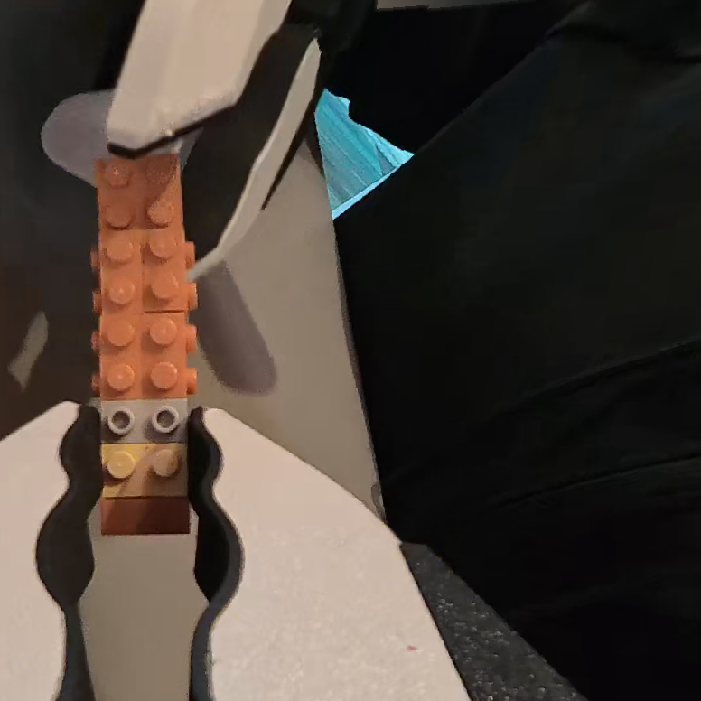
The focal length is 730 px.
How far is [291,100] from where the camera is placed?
0.630 ft

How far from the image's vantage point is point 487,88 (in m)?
0.409

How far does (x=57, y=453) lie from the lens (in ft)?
0.332

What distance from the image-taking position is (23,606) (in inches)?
2.84

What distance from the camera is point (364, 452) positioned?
0.330 meters

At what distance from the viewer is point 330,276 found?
0.387 m

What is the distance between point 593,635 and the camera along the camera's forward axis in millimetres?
253

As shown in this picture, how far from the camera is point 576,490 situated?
0.901 ft

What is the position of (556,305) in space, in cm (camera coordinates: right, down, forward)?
(7.0, -1.3, 31.0)

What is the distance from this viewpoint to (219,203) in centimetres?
16.8

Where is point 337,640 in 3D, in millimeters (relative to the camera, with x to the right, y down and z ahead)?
(-1, 32, 78)

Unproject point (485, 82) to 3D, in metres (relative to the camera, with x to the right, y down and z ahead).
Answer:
(0.055, -0.122, 0.408)
